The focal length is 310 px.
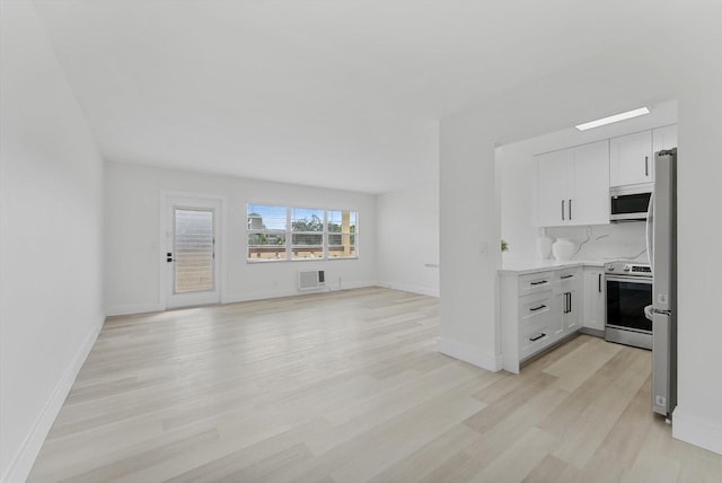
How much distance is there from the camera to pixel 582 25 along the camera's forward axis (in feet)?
5.91

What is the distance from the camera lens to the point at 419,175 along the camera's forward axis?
5887 millimetres

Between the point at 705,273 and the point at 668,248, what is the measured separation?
0.94 feet

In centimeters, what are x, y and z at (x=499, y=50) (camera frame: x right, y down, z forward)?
(91, -126, 204)

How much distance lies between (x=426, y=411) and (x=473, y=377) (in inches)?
28.5

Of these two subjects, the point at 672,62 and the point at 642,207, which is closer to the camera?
the point at 672,62

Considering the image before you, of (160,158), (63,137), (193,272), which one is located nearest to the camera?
(63,137)

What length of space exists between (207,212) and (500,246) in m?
5.13

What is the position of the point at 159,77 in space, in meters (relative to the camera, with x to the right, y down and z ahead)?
(-1.55, -1.26, 2.38)

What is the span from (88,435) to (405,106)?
3.36 meters

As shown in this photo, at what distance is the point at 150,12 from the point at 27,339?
6.18 feet

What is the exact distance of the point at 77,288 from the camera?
2809 millimetres

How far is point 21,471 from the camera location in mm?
1489

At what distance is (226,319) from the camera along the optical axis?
4.64m

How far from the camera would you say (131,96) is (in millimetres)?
2705

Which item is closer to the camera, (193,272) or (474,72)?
(474,72)

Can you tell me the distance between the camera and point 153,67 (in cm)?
225

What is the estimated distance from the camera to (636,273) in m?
3.26

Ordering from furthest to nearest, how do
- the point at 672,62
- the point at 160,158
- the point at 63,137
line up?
the point at 160,158, the point at 63,137, the point at 672,62

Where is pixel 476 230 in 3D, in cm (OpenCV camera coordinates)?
(109, -10, 291)

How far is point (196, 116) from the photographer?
3131mm

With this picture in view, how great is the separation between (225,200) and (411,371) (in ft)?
15.6

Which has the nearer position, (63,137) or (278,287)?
(63,137)
